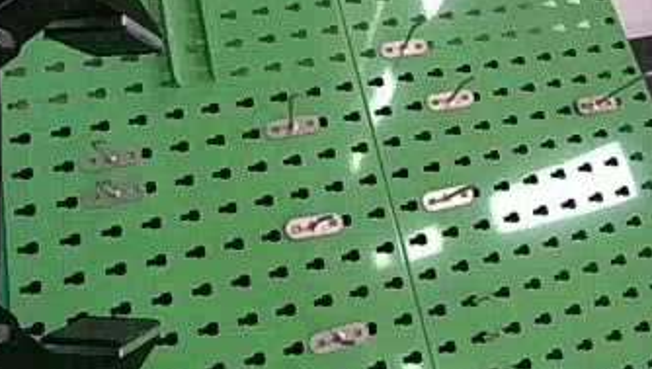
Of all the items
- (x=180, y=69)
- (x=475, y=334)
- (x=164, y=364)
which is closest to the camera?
(x=164, y=364)

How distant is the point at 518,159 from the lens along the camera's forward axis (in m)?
0.60

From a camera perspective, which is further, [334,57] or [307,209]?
[334,57]

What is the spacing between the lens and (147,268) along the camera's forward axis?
20.59 inches

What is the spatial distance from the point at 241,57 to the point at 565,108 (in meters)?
0.51

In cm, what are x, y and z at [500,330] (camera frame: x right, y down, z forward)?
(23.0, 19.3, 53.8)

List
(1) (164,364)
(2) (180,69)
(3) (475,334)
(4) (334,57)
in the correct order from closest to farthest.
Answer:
(1) (164,364) → (3) (475,334) → (2) (180,69) → (4) (334,57)

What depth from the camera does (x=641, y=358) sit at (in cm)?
54.3

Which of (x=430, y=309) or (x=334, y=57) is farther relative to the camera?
(x=334, y=57)

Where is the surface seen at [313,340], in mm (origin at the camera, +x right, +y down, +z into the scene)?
(-15, 191, 518)

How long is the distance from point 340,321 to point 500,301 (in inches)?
8.47

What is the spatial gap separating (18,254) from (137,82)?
0.839 ft

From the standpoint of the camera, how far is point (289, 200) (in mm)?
559

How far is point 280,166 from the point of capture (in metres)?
0.57

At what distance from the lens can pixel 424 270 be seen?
54.8cm

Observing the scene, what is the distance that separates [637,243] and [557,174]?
0.482ft

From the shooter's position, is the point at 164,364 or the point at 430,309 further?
the point at 430,309

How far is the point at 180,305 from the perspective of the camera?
0.52m

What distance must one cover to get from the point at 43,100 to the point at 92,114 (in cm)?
6.4

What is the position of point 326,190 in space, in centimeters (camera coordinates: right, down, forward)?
(0.3, 0.8, 59.0)

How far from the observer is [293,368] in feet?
1.67

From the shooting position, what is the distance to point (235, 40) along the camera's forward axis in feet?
2.03

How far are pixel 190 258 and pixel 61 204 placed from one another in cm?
17.7
